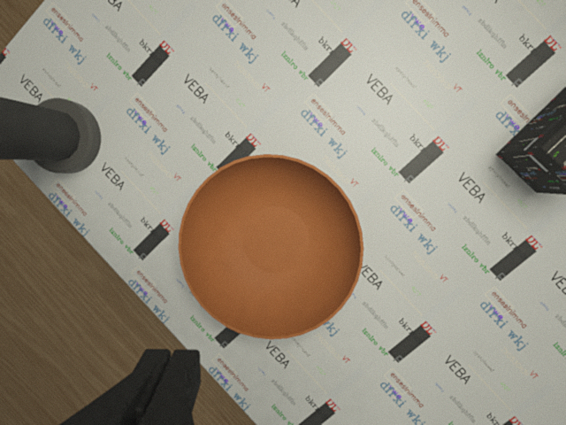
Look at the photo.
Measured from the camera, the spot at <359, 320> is 44 centimetres away.
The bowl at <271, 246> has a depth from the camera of 44 centimetres.
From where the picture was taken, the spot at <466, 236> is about 42 centimetres away.
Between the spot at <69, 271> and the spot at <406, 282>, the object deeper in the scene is the spot at <69, 271>.
